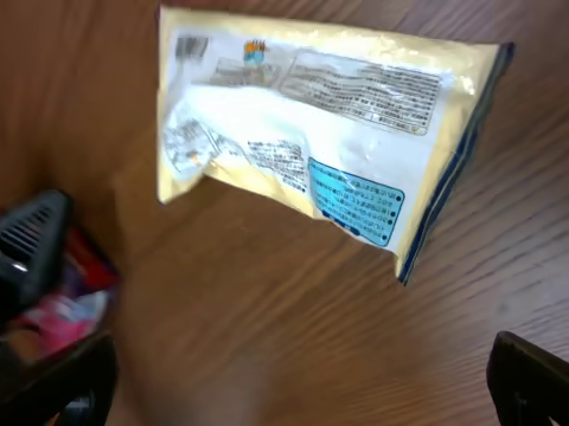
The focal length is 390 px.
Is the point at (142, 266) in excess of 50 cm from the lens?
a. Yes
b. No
b
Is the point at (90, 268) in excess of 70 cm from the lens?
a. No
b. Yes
a
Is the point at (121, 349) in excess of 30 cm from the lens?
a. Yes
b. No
a
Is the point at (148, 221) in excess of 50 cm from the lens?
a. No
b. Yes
a
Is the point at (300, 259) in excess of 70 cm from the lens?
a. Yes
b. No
b
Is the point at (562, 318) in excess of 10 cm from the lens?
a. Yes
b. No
a
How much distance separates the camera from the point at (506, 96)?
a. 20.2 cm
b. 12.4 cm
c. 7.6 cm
a
